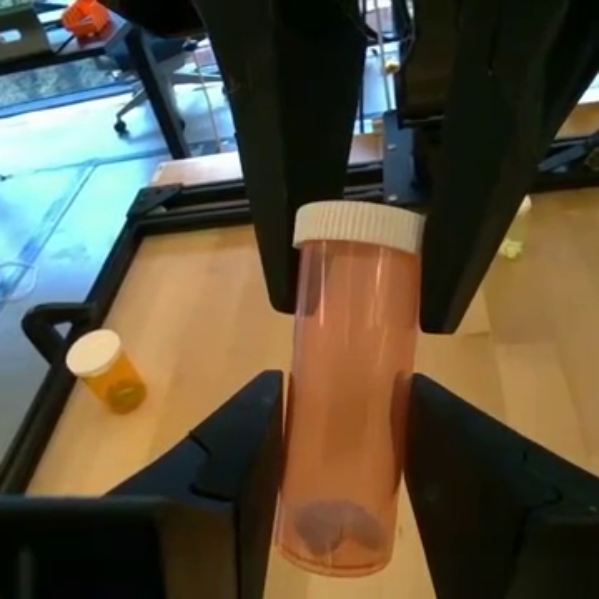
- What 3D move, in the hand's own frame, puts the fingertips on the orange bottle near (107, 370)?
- Left by 16.3 cm; down by 14.2 cm; forward by 29.3 cm.
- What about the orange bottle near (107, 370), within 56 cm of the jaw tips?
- Yes.
